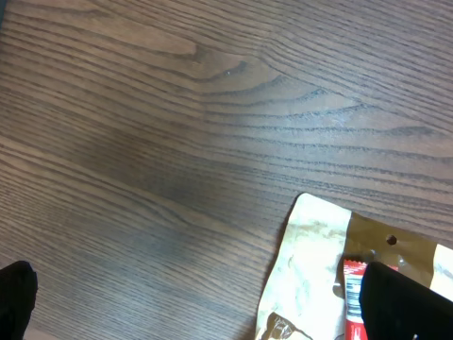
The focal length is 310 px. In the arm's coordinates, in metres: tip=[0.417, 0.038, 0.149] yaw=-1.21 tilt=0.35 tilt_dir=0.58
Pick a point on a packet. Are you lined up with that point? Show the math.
Packet: at (331, 235)
Where the gripper would land: (208, 191)
Offset right in the picture: about 0.098 m
Offset up in the picture: about -0.033 m
Picture right, in the arm's axes = (cos(yaw), sin(yaw)) = (cos(-1.21), sin(-1.21)) = (0.353, -0.936)
Picture up, in the arm's axes = (-sin(yaw), cos(yaw)) = (0.936, 0.353)
Move = offset right * picture right + offset up * picture up = 0.098 * (0.353, -0.936) + (-0.033) * (0.936, 0.353) = (0.004, -0.103) m
Target = tip + move = (0.417, 0.038) + (0.004, -0.103) = (0.421, -0.065) m
Length of the move = sqrt(0.004^2 + (-0.103)^2) = 0.103 m
Lined up (within 0.02 m)? 0.103 >= 0.02, so no
